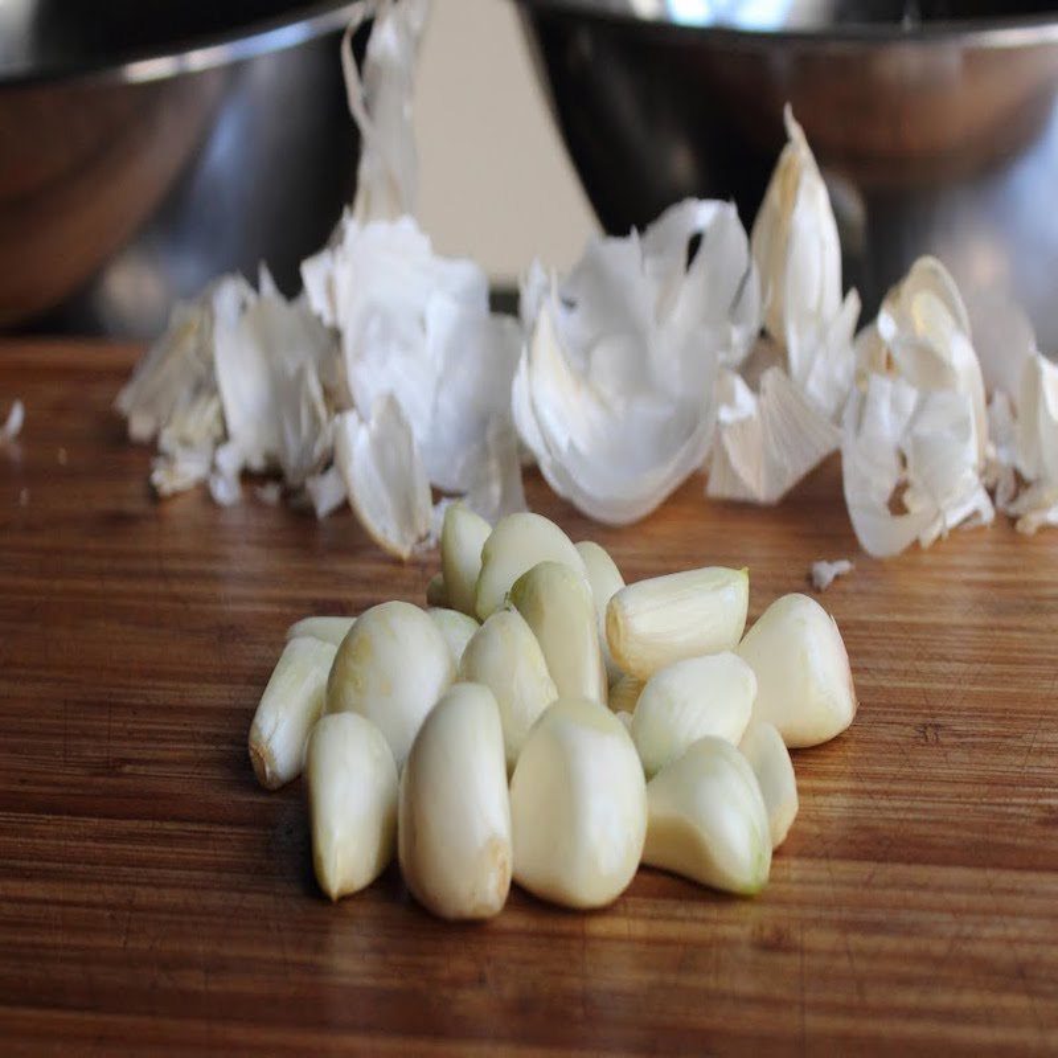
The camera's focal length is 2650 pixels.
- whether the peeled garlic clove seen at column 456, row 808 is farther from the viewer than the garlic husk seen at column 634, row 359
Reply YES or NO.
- NO.
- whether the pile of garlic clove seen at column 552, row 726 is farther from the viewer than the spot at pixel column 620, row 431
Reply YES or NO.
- NO.
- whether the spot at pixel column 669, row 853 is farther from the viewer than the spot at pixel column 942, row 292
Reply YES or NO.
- NO.
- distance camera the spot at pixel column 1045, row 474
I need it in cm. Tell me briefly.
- Depth: 45.3cm.
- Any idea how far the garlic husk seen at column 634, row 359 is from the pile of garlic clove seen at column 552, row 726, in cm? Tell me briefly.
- approx 13.6cm
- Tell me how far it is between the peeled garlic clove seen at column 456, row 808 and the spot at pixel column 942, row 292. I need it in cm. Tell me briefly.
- I'd say 16.0cm.
